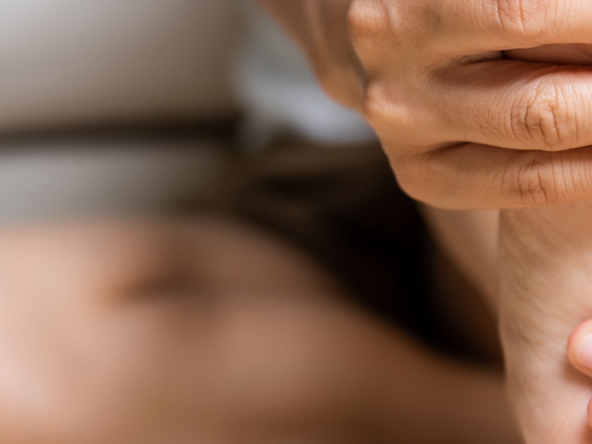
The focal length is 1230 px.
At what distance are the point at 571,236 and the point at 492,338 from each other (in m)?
0.38

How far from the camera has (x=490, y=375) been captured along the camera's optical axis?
769mm

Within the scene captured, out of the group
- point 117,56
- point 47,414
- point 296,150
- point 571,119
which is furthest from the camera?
point 117,56

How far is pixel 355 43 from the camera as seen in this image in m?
0.36

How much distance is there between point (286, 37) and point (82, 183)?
400mm

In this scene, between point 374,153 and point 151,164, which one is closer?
point 374,153

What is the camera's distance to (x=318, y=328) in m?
0.74

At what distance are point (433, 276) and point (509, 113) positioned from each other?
471 mm

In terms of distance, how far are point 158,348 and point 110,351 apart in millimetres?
28

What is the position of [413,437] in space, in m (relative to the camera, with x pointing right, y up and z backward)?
(0.07, -0.13, -0.75)

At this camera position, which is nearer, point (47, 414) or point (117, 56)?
point (47, 414)

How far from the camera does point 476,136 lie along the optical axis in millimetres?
340

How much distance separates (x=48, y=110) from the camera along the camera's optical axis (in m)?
1.10

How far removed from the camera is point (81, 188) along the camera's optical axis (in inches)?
43.5

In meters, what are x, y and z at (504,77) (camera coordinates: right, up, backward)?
(0.06, 0.04, -0.33)

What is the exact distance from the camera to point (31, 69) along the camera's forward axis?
3.57ft

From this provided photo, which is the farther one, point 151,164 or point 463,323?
point 151,164

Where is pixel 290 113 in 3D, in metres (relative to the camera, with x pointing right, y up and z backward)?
(0.00, 0.08, -0.85)

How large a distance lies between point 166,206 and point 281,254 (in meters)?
0.30

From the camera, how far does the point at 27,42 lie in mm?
1085

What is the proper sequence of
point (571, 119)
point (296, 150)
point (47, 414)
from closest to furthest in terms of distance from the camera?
1. point (571, 119)
2. point (47, 414)
3. point (296, 150)

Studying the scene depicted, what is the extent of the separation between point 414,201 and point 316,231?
0.07 metres

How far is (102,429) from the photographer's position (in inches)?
27.9
